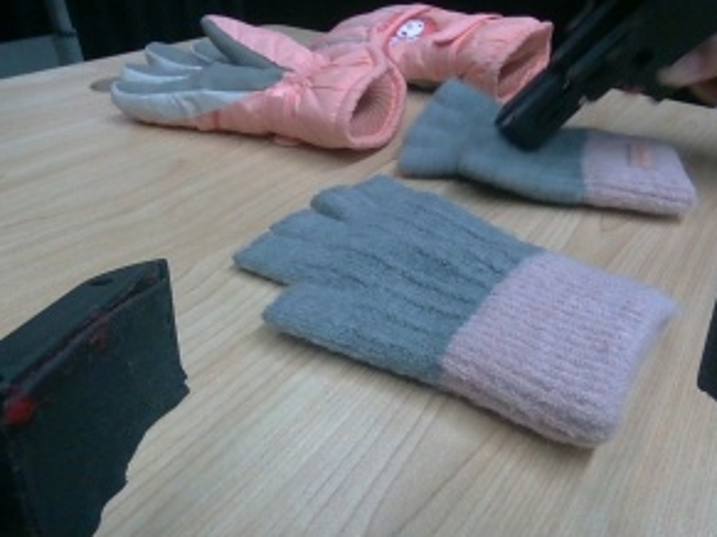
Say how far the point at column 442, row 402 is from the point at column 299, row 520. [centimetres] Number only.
5.6

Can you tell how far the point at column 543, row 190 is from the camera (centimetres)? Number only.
26.7

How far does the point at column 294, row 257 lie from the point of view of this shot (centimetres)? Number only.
21.9

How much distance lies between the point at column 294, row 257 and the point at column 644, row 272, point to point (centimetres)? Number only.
14.9

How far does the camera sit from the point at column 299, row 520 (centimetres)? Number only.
13.6

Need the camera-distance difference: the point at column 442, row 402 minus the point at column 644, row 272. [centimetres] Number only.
-5.6

